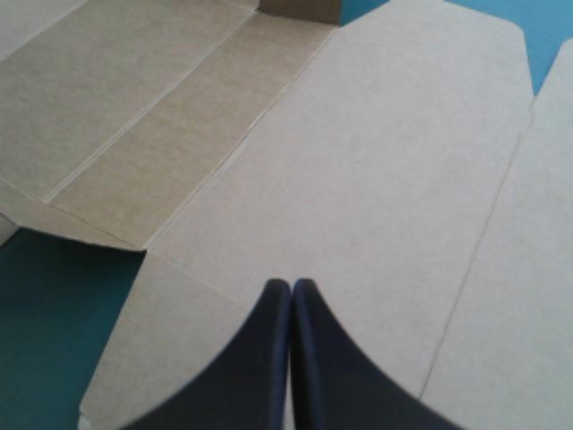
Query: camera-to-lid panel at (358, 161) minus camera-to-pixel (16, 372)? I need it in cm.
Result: 8.4 centimeters
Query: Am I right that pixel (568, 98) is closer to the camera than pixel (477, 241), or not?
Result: nope
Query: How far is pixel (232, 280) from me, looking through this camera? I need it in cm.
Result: 27.8 centimeters
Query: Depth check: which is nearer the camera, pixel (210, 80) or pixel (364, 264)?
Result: pixel (364, 264)
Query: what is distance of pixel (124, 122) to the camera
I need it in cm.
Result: 36.2 centimeters
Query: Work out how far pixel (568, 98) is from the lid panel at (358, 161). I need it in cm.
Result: 19.0 centimeters
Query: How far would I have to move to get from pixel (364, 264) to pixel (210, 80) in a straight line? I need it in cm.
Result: 21.7 centimeters
